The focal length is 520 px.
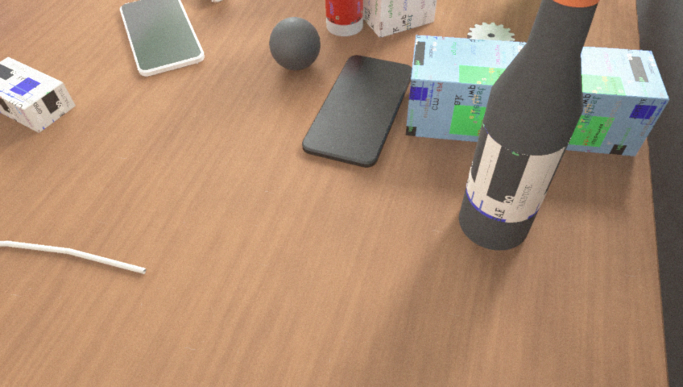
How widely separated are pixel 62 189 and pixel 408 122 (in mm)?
334

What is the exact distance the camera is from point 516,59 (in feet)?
1.066

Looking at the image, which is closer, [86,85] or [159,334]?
[159,334]

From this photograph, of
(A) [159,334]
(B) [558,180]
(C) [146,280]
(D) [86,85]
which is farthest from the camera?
(D) [86,85]

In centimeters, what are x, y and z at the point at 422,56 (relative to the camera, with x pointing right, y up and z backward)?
(7.6, 12.9, -48.6)

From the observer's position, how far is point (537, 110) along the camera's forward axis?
1.052 feet

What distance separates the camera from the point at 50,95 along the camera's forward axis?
0.529 m

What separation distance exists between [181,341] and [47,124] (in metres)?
0.300

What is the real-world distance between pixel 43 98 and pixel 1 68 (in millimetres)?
76

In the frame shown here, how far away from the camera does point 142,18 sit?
0.651 meters

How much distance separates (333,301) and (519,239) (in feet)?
0.528

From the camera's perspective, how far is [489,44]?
0.495m

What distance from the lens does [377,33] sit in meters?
0.628

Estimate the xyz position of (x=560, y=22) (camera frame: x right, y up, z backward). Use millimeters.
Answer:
(121, 94, -287)

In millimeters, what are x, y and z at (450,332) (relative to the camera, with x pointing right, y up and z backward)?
(82, -104, -389)

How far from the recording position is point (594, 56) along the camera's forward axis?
0.481 metres

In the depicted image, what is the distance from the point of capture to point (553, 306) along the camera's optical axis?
1.313ft

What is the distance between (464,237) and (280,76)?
28.0 cm

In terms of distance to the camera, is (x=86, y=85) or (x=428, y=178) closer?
(x=428, y=178)

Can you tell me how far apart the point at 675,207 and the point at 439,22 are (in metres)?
0.345

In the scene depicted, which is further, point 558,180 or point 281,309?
point 558,180

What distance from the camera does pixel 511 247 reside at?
43.3cm

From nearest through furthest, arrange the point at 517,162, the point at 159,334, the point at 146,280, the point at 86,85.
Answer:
the point at 517,162, the point at 159,334, the point at 146,280, the point at 86,85
